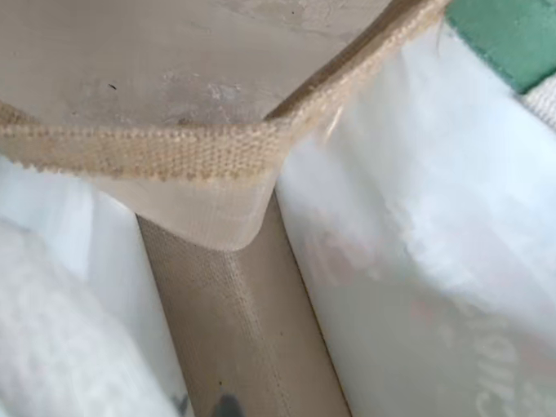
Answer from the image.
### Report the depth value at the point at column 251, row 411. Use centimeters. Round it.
34 centimeters

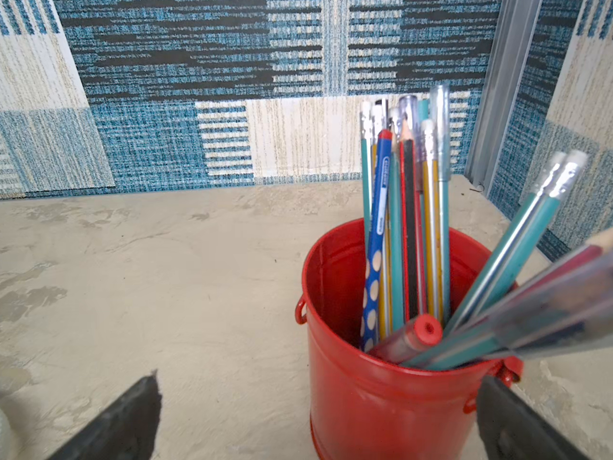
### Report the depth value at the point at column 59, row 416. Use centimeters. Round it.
22 centimeters

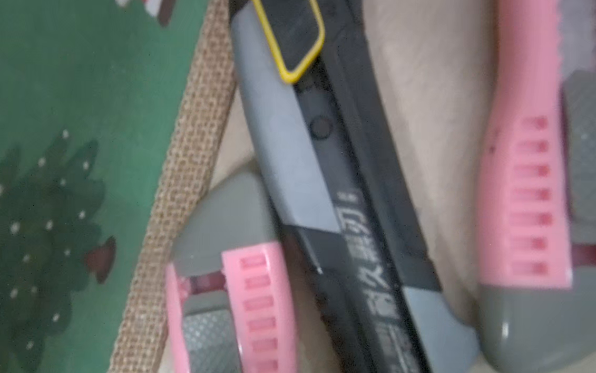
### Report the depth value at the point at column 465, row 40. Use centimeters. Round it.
11 centimeters

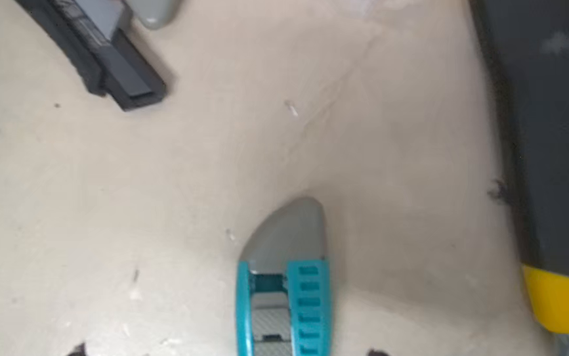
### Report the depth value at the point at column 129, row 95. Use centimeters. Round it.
17 centimeters

